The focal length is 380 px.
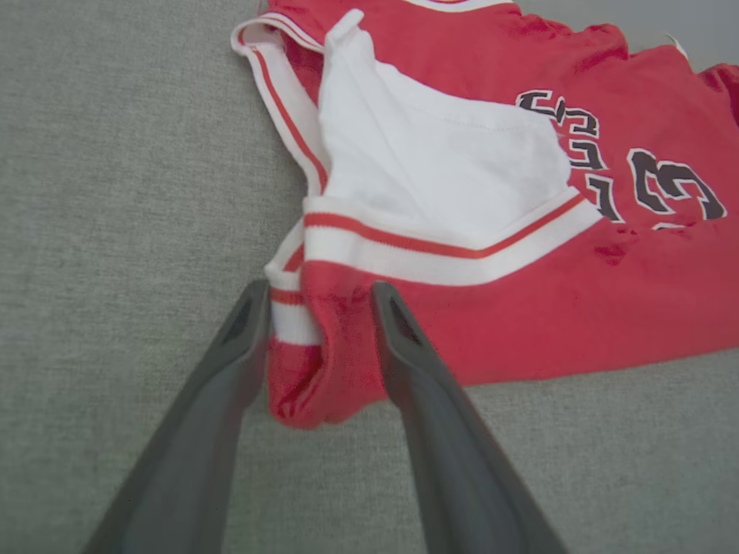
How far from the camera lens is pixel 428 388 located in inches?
3.00

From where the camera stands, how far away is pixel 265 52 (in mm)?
166

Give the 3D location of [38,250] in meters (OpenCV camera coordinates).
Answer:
(-0.112, -0.009, 0.116)

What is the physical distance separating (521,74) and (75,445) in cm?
28.3

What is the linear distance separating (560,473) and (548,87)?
0.702ft

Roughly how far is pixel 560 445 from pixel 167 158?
0.624ft

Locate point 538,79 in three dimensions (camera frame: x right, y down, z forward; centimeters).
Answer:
(10.4, -12.3, 23.8)

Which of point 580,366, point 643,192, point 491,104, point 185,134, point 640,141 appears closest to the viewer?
point 185,134

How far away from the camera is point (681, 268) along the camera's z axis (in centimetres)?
20.6

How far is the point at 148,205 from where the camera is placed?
13.2cm

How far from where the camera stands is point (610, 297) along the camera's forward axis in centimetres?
18.3

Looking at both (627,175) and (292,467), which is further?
(627,175)

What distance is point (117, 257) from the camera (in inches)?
4.84

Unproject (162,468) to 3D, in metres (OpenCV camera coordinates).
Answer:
(-0.033, 0.031, 0.057)

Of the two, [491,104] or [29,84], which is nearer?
[29,84]

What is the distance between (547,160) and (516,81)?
73mm

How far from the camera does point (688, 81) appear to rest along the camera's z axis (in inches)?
12.21

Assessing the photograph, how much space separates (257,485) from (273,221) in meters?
0.092

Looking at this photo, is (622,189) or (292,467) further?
(622,189)

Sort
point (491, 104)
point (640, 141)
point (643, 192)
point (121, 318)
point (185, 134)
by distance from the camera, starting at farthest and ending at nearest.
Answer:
1. point (640, 141)
2. point (643, 192)
3. point (491, 104)
4. point (185, 134)
5. point (121, 318)

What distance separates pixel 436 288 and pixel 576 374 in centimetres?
7.7

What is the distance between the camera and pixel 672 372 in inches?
7.33

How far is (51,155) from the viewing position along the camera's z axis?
0.126 metres
